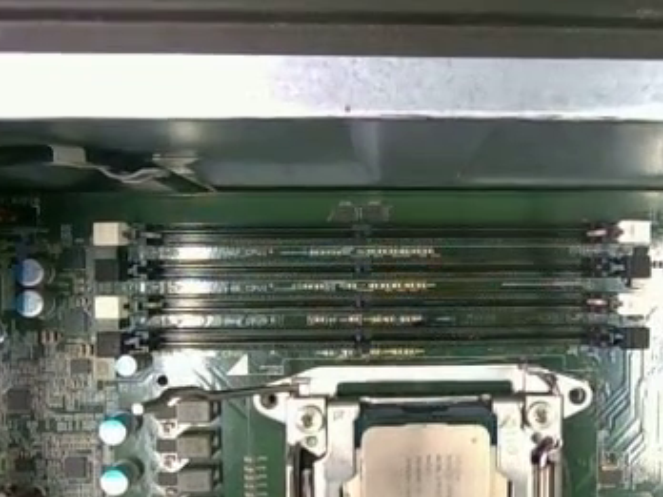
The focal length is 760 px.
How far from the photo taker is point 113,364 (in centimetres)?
23.4

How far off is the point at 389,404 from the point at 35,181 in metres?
0.121

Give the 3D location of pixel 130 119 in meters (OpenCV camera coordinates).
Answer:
(-0.021, -0.014, 0.085)

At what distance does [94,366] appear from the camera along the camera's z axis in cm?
23.7

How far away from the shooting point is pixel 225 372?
235 millimetres

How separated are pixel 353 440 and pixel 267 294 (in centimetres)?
5.1

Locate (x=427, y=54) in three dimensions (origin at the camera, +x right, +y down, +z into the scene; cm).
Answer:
(1.0, -2.1, 8.1)

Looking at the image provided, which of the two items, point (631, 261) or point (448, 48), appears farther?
point (631, 261)

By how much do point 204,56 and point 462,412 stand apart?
0.166m

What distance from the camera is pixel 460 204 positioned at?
0.753 feet

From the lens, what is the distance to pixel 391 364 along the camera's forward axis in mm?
230

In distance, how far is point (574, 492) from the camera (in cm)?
22.6

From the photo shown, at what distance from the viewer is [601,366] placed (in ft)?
0.743

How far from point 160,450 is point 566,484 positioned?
12.7 cm

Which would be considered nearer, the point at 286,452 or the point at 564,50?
the point at 564,50

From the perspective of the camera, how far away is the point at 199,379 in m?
0.235

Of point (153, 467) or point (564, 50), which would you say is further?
point (153, 467)

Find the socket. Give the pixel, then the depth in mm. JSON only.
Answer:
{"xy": [303, 488], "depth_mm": 228}
